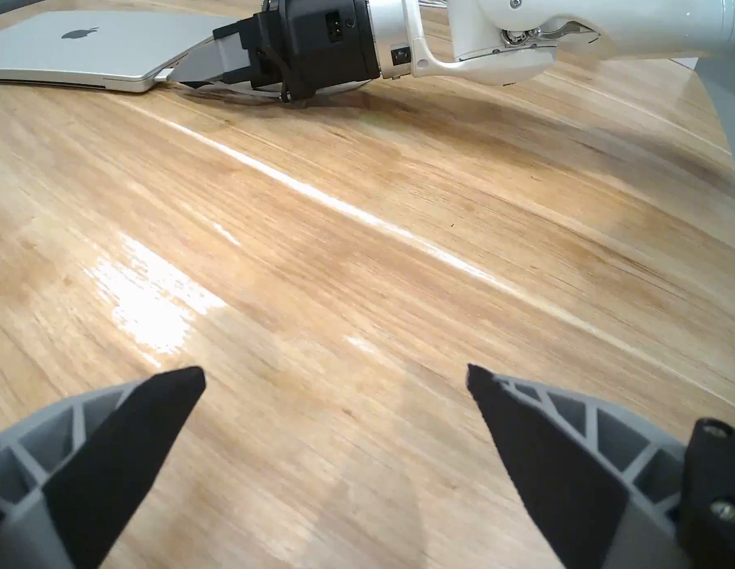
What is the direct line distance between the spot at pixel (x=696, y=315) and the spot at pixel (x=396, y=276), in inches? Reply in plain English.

The real-world distance between the spot at pixel (x=696, y=315) and the spot at pixel (x=396, y=276) is approximately 6.9 in.

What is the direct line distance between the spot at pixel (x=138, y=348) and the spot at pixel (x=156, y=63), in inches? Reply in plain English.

The real-world distance between the spot at pixel (x=138, y=348) and the spot at pixel (x=156, y=63) is approximately 11.3 in.

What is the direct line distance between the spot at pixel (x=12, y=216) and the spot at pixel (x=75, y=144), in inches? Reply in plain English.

The real-world distance between the spot at pixel (x=12, y=216) and the spot at pixel (x=75, y=144) is approximately 3.1 in.

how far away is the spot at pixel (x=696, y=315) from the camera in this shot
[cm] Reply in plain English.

Along the camera's viewing axis, the spot at pixel (x=696, y=315) is 21.2 cm out.

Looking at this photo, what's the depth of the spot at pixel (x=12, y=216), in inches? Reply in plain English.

The spot at pixel (x=12, y=216) appears at a camera distance of 7.3 in.

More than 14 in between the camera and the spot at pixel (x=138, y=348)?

No

